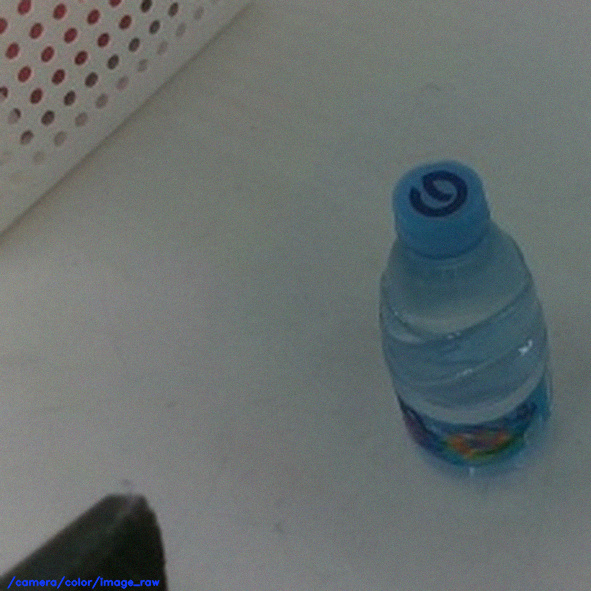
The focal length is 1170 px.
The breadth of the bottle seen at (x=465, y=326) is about 5.9 centimetres.
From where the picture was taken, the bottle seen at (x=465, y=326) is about 40.9 centimetres away.
